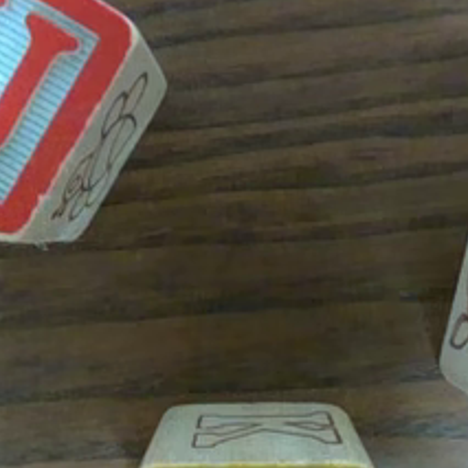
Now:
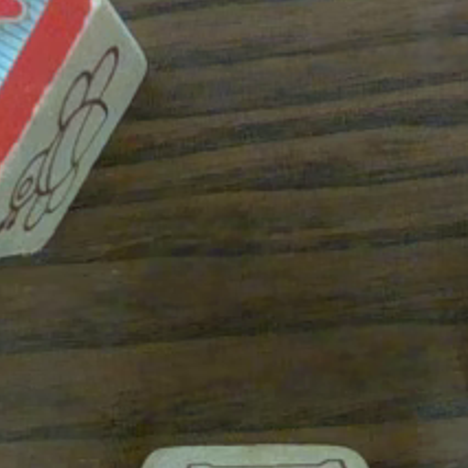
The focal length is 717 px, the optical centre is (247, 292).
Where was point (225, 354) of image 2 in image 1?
[230, 327]
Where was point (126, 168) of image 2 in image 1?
[149, 170]
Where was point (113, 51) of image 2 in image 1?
[143, 76]
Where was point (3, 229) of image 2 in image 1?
[56, 217]
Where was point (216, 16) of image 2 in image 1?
[224, 46]
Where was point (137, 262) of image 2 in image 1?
[157, 249]
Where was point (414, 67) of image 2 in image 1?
[387, 87]
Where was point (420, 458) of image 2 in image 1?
[395, 414]
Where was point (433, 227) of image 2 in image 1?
[404, 220]
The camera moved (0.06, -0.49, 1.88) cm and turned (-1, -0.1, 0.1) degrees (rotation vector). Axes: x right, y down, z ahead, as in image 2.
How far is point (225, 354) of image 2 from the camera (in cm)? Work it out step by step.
Match in image 1: (230, 327)
Lens distortion: small
Without the rotation = (230, 327) rotated by (1, 0.1, -0.1) degrees = (231, 314)
Parallax in y = 314 - 354 = -40 px
Pixels from centre = 314 - 292 = 22 px
Depth = (focal length * move down - pixels from centre * move ahead) / parallax = (717 * (-0.49) - 22 * 1.88) / (-40) = (-351.33 - 41.36) / (-40) = -392.69 / (-40) = 9.8 cm
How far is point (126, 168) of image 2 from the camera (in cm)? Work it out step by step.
Match in image 1: (149, 170)
Lens distortion: small
Without the rotation = (149, 170) rotated by (1, 0.1, -0.1) degrees = (150, 157)
Parallax in x = 150 - 126 = 24 px
Pixels from centre = 150 - 247 = -97 px
Depth = (focal length * move right - pixels from centre * move ahead) / parallax = (717 * 0.06 - (-97) * 1.88) / 24 = (43.02 - (-182.36)) / 24 = 225.38 / 24 = 9.4 cm
